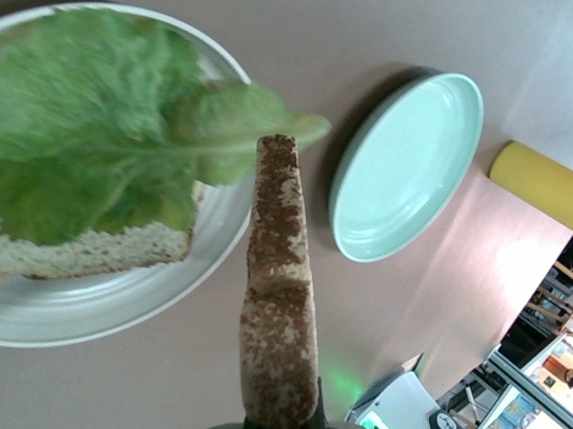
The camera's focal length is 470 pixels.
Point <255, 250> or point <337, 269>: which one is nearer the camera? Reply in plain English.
Point <255, 250> sits closer.
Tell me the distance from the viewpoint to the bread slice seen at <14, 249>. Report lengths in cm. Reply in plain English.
Roughly 25.1 cm.
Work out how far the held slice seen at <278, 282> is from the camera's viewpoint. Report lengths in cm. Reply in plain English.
The held slice seen at <278, 282> sits about 12.8 cm away.
